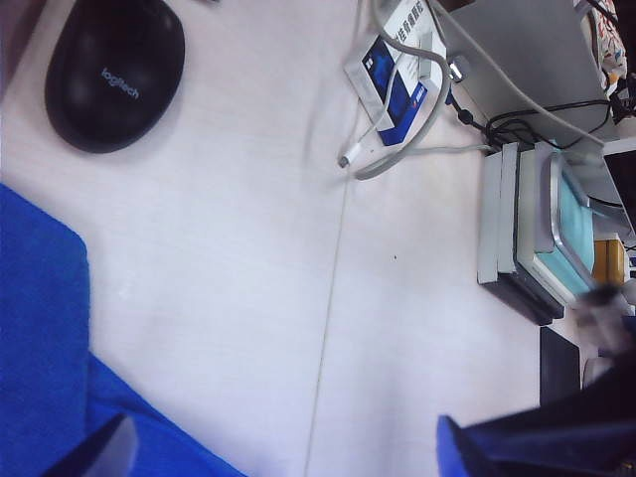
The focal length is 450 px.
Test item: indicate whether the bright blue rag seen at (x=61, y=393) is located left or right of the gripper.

left

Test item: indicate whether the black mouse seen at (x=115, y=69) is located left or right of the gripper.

left

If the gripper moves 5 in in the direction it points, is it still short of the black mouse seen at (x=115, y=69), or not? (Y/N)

Y

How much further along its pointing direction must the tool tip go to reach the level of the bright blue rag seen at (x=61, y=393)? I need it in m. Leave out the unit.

0.085

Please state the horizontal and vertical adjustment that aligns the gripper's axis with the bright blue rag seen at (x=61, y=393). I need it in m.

left 0.116 and down 0.086

